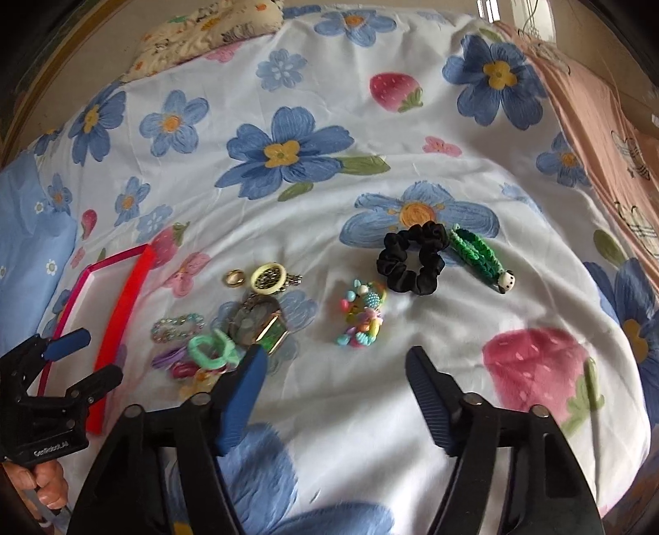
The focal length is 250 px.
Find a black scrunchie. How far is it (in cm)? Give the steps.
Position in the image: (431, 236)
Opposite edges: (382, 250), (444, 262)
Span in pixels = sqrt((444 - 382)^2 + (262 - 250)^2) = 63 px
Actual span ≈ 5.6 cm
Distance from the camera = focal length * actual span / span in pixels = 250 * 5.6 / 63 = 22.2 cm
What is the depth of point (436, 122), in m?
0.428
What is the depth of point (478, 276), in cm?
20.7
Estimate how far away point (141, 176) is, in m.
0.464
